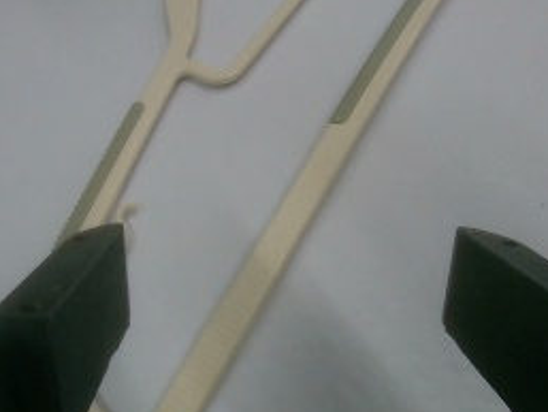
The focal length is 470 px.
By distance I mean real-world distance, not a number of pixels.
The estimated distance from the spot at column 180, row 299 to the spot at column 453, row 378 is 0.086 meters.
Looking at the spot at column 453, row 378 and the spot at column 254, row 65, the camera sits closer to the spot at column 453, row 378.
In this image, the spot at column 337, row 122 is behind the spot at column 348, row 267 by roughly 0.027 meters.
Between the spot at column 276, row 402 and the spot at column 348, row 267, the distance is 0.048 meters.
